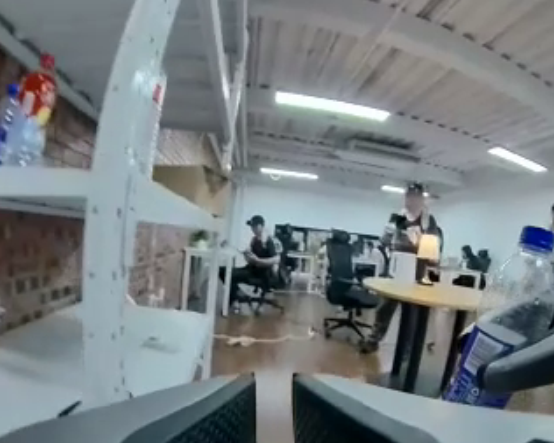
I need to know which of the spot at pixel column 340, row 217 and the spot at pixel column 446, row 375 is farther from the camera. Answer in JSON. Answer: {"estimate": "spot at pixel column 340, row 217"}
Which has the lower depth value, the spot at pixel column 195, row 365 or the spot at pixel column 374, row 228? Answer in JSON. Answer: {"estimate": "spot at pixel column 195, row 365"}
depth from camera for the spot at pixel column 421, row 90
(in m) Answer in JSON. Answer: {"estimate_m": 2.72}
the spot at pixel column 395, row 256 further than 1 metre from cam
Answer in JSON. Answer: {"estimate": true}
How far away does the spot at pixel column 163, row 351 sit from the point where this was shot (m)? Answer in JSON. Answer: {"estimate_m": 0.70}
